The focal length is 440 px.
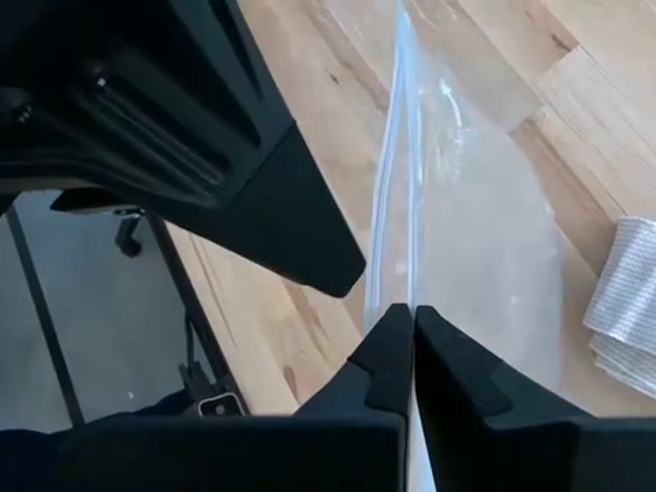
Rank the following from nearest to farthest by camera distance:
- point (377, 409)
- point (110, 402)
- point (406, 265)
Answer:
point (377, 409) < point (406, 265) < point (110, 402)

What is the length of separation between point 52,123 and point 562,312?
1.015 feet

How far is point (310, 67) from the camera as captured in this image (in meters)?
0.418

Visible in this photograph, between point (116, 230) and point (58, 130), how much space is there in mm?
1831

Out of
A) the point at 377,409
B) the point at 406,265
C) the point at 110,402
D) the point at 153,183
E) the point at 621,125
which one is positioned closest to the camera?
the point at 377,409

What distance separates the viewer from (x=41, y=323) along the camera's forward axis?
6.372ft

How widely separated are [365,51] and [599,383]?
12.73 inches

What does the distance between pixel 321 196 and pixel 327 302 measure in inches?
11.70

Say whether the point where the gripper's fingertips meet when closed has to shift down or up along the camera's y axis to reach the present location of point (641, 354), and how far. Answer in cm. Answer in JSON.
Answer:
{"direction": "down", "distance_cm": 4.3}

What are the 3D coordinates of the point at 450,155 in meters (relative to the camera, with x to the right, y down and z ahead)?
(0.097, -0.072, 0.341)

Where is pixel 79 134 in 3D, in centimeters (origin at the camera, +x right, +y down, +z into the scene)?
(-4.1, -1.8, 7.7)

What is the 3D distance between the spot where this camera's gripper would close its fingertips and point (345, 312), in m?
0.275

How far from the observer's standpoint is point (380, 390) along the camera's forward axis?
64 millimetres

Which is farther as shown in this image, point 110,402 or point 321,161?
point 110,402

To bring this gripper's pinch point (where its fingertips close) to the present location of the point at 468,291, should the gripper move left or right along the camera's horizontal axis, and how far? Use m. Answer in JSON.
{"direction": "right", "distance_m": 0.085}

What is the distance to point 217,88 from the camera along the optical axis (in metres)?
0.085

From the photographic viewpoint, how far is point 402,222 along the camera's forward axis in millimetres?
358

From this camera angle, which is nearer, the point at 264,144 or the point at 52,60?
the point at 52,60

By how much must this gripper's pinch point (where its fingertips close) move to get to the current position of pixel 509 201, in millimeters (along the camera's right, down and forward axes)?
(113, -52, 209)

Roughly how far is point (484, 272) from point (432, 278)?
4.1 cm

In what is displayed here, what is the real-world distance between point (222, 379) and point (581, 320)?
1.047 ft

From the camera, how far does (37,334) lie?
1.954m

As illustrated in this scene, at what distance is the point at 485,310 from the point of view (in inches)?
12.57

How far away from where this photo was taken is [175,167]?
8.6cm

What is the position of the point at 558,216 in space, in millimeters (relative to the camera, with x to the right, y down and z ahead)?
(164, -21, 300)

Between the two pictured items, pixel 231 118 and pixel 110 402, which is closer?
pixel 231 118

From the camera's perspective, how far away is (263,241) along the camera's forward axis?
94 mm
